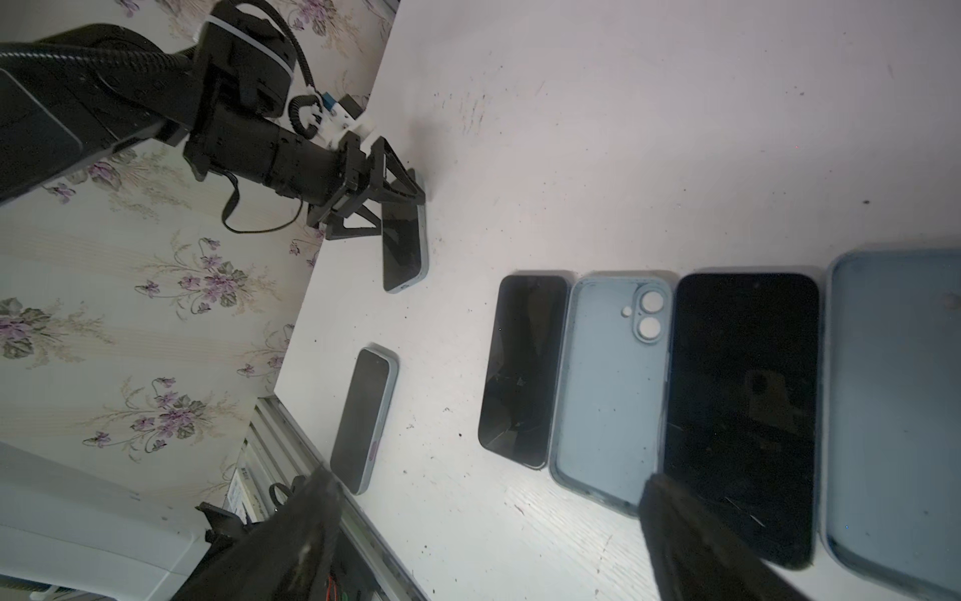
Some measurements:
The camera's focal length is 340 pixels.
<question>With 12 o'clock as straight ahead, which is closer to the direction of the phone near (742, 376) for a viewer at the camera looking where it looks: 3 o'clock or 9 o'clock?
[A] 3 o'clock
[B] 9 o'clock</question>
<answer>A</answer>
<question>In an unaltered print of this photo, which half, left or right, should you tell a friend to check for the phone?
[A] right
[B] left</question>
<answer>A</answer>
